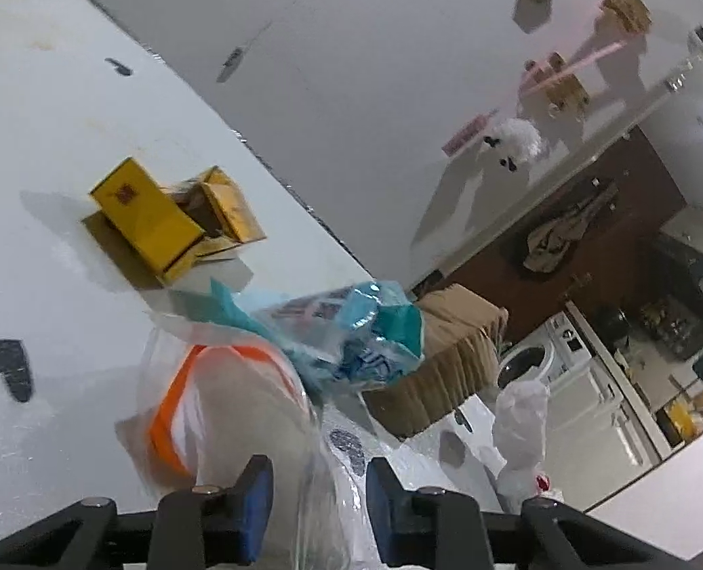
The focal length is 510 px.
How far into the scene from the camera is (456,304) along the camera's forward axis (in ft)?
1.17

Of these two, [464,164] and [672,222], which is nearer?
[464,164]

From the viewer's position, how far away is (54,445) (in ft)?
0.43

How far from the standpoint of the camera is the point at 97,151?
265mm

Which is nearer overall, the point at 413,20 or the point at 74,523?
the point at 74,523

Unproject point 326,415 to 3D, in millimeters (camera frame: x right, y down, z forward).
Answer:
(-13, 70, 265)

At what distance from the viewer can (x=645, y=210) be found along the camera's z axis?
2869 millimetres

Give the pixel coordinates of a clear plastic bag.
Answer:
[249, 413]

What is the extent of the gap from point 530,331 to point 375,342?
124.36 inches

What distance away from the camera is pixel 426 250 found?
1012mm

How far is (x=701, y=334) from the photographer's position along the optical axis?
7.738ft

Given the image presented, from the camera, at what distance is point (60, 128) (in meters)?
0.25

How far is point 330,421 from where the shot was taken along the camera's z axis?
0.867 feet

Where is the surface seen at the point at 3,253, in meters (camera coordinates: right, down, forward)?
(-0.134, -0.017, 0.163)

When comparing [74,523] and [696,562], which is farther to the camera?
[696,562]

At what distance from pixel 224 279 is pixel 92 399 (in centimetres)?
13.2

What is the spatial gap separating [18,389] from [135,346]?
0.198 ft

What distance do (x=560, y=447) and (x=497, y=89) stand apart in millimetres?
1610
